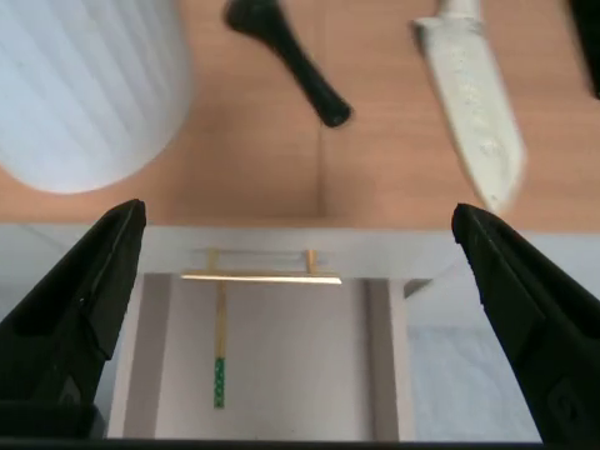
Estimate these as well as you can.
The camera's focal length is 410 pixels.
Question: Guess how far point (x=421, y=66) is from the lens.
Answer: 32.5 cm.

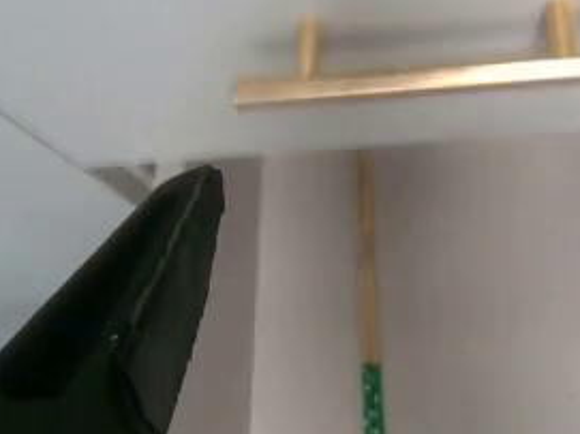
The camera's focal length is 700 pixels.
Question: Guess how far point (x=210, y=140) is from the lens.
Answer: 34.6 cm.

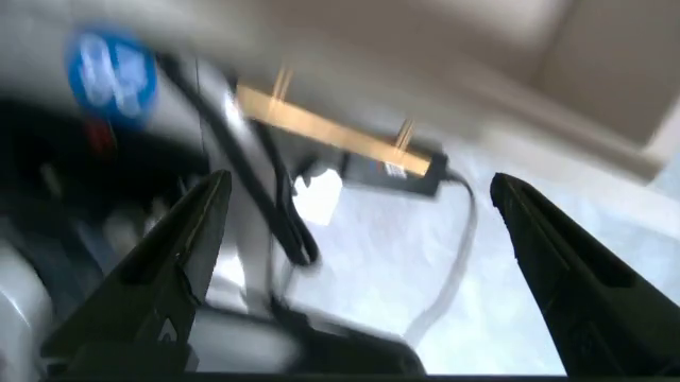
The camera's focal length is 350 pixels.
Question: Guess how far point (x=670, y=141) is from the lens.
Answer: 18.7 cm.

